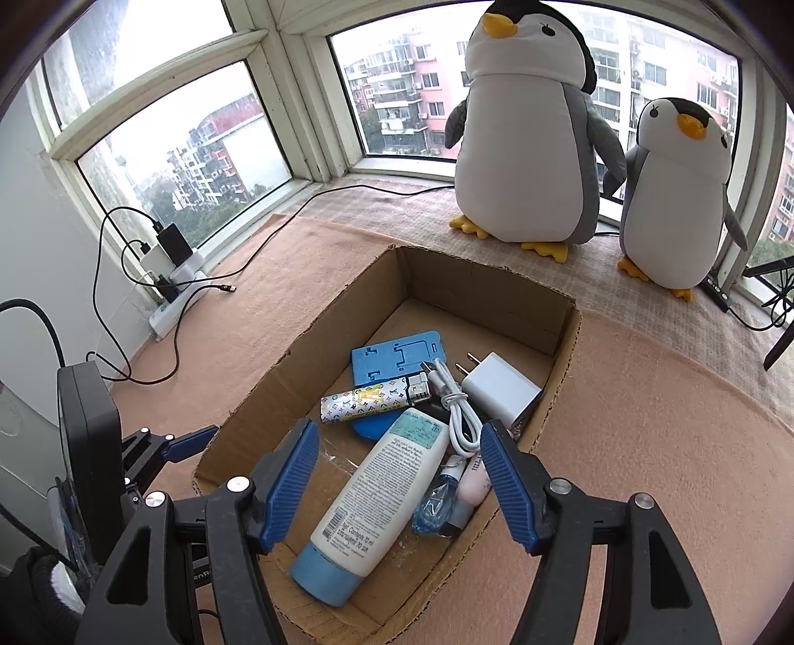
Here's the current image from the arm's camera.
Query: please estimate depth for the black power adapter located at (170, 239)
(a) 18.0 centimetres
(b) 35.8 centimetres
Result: (b)
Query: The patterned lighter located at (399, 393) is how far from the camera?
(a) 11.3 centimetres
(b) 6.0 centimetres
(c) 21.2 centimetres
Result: (c)
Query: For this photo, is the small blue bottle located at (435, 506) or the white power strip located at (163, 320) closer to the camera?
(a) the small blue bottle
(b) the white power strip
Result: (a)
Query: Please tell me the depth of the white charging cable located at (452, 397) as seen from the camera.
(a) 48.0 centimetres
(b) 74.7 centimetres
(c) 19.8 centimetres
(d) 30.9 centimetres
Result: (c)
